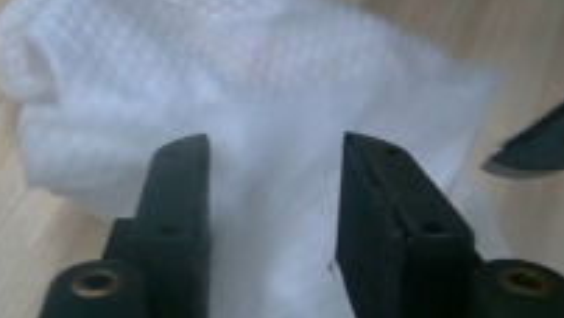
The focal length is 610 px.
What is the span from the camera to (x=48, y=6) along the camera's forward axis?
11.5 centimetres

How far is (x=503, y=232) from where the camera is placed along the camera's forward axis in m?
0.16

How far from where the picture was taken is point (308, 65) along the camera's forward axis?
0.14 m

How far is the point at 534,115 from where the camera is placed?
18.3cm

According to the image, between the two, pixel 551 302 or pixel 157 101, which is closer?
pixel 551 302

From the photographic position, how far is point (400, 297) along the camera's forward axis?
6.8 cm

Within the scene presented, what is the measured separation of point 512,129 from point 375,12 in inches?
2.03

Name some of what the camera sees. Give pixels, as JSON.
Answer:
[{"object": "wipe", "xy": [255, 107]}]

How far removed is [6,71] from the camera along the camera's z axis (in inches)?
5.07

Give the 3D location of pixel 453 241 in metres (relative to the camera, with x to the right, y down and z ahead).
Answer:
(0.018, 0.009, 0.066)

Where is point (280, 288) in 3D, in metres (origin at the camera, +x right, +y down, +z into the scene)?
(-0.001, 0.024, 0.115)

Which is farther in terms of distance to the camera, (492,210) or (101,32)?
(492,210)

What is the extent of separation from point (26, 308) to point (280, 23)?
8.8 cm

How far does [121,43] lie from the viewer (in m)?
0.12

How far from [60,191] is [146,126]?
0.02 meters

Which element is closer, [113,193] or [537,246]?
[113,193]

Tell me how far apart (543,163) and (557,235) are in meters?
0.08

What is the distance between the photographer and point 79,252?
0.13 metres
